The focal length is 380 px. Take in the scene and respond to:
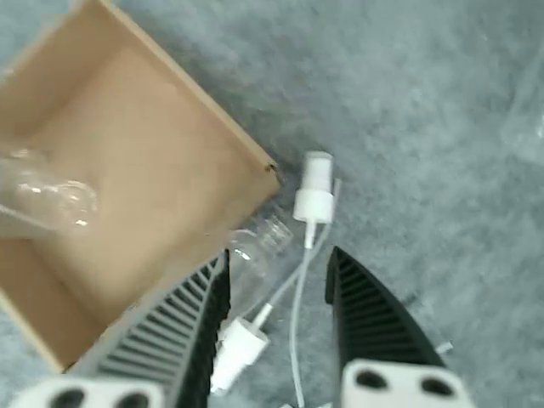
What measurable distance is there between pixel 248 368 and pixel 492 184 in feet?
0.587

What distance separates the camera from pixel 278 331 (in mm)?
231

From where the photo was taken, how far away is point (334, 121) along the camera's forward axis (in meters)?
0.235

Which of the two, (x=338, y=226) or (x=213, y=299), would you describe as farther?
(x=338, y=226)

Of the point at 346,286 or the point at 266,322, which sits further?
the point at 266,322

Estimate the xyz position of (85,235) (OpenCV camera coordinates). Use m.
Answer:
(-0.127, 0.020, 0.265)

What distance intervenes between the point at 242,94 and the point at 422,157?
0.118 m

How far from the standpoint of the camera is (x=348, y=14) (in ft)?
0.782

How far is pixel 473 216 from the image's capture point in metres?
0.221

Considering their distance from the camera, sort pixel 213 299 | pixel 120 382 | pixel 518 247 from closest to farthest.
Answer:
pixel 120 382, pixel 213 299, pixel 518 247

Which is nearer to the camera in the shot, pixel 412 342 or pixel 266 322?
pixel 412 342

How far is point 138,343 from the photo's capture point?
8.7 centimetres

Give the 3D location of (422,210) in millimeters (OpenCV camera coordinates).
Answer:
(89, 3, 225)

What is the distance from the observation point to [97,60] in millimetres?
266

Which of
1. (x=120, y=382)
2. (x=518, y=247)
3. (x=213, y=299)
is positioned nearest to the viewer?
(x=120, y=382)

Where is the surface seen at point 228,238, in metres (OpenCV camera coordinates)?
(-0.026, 0.020, 0.242)

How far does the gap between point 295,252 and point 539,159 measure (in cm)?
14.9

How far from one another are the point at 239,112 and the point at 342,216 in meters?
0.094

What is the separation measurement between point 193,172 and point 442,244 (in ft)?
0.528

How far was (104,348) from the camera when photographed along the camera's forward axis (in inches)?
3.31

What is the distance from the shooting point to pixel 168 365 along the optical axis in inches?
3.20

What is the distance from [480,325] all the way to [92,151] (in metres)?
0.269

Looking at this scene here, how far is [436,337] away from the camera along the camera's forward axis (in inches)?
8.69
